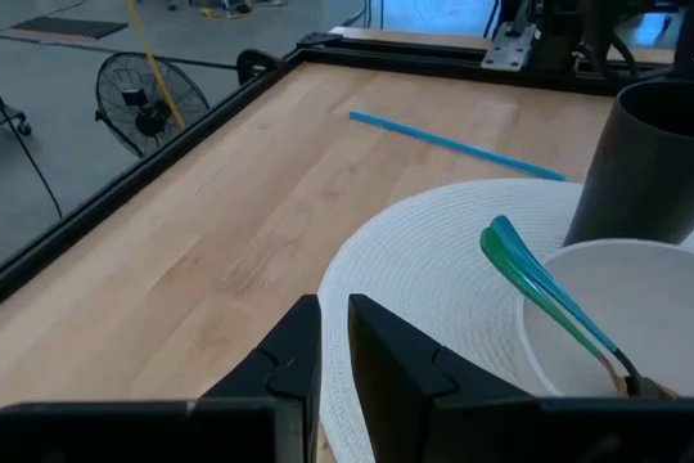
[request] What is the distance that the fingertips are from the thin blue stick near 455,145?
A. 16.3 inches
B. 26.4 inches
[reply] A
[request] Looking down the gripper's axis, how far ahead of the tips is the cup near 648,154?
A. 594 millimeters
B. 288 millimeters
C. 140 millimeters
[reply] C
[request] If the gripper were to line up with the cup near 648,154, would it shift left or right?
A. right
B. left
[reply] A
